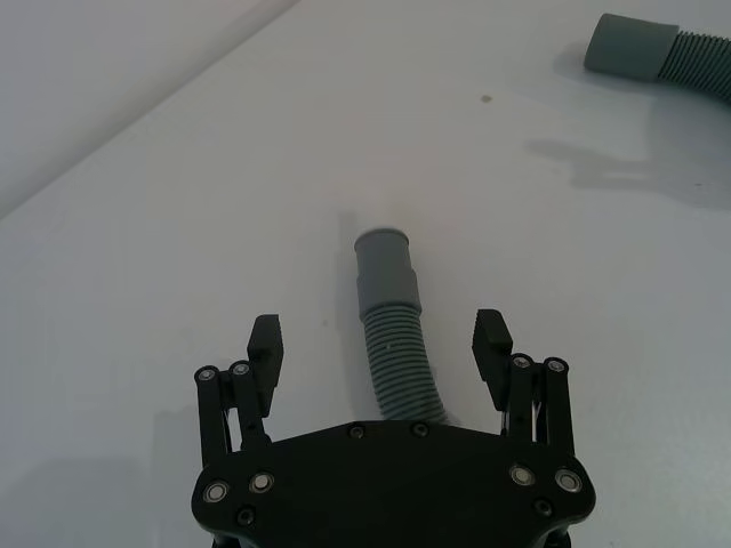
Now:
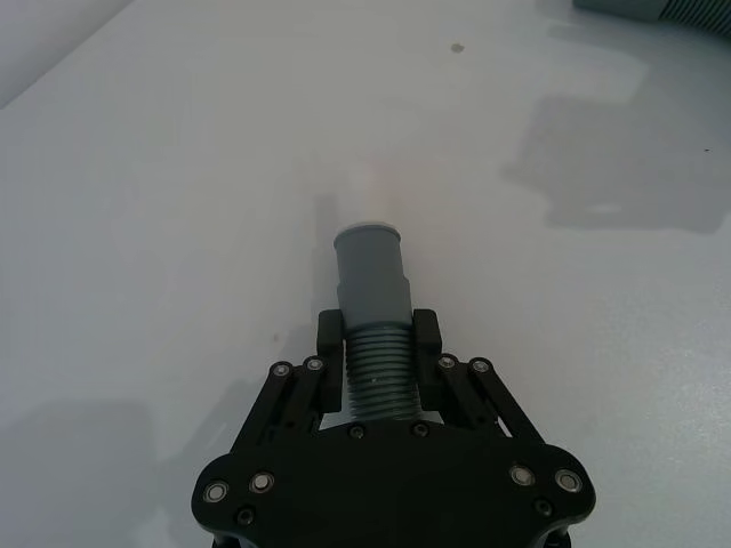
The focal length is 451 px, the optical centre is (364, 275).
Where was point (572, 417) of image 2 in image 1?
[579, 400]
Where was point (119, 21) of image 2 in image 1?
[211, 73]
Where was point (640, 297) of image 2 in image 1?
[641, 305]
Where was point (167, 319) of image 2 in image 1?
[238, 302]
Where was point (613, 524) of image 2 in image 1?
[614, 492]
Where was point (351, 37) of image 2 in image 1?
[397, 89]
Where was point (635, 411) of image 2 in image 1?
[635, 399]
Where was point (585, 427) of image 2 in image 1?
[590, 409]
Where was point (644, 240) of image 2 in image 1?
[645, 258]
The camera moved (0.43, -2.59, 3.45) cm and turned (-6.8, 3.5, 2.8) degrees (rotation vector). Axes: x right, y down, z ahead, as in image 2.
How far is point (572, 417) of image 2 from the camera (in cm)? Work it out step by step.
Same point in image 1: (579, 400)
Lens distortion: small
Without the rotation = (579, 400) rotated by (6.8, -3.5, -2.8) degrees = (546, 332)
Shift in y = 332 - 417 = -85 px
Pixels from centre = 332 - 275 = 57 px
Depth = (focal length * move down - pixels from centre * move ahead) / shift = (451 * (-2.59) - 57 * 3.45) / (-85) = (-1168.09 - 196.65) / (-85) = -1364.74 / (-85) = 16.1 cm
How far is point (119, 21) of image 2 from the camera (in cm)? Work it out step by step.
Same point in image 1: (211, 73)
Lens distortion: small
Without the rotation = (211, 73) rotated by (6.8, -3.5, -2.8) degrees = (157, 8)
Shift in x = 157 - 119 = 38 px
Pixels from centre = 157 - 364 = -207 px
Depth = (focal length * move right - pixels from centre * move ahead) / shift = (451 * 0.43 - (-207) * 3.45) / 38 = (193.93 - (-714.15)) / 38 = 908.08 / 38 = 23.9 cm
